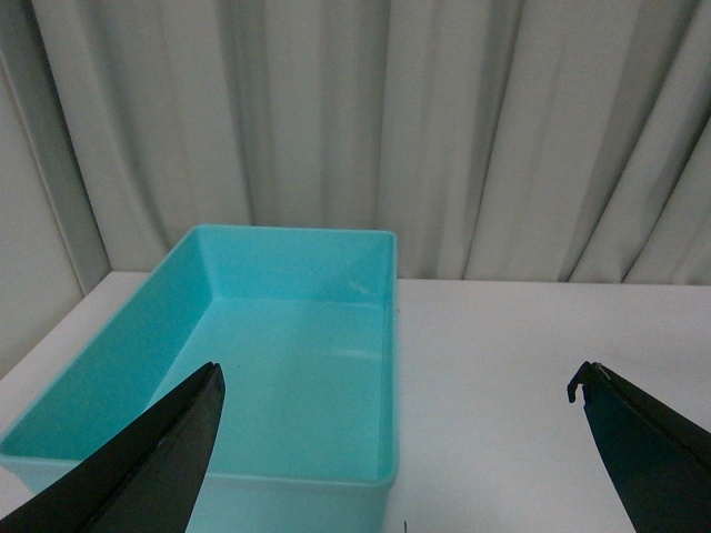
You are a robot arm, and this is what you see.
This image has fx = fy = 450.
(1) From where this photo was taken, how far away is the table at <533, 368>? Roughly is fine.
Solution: It's roughly 47cm from the lens.
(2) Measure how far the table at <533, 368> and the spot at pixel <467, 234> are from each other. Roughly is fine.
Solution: It comes to 19cm.
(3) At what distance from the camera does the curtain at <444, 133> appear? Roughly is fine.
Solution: The curtain at <444, 133> sits about 50cm away.
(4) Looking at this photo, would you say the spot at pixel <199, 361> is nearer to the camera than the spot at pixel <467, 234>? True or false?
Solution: true
